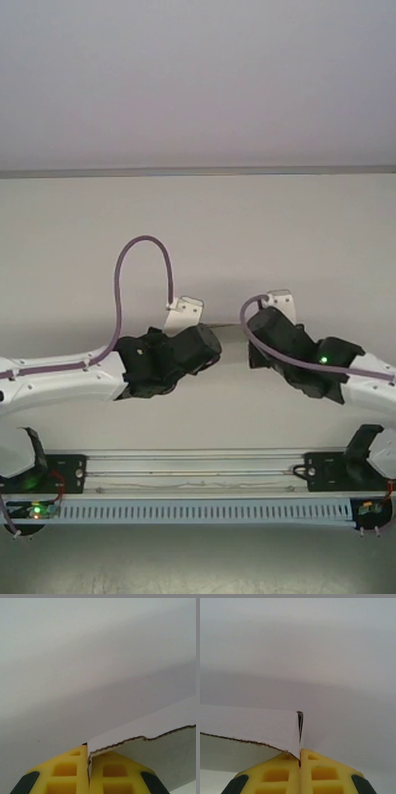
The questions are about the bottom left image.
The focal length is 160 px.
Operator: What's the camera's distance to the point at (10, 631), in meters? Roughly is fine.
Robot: 0.23 m.
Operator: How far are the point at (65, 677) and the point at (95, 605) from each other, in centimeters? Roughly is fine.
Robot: 13 cm.
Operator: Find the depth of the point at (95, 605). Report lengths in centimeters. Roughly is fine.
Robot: 25 cm.
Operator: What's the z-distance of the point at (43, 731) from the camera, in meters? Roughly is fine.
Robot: 0.18 m.
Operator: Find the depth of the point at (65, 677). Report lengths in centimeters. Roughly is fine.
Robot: 21 cm.
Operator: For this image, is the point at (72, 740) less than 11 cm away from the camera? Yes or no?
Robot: No.
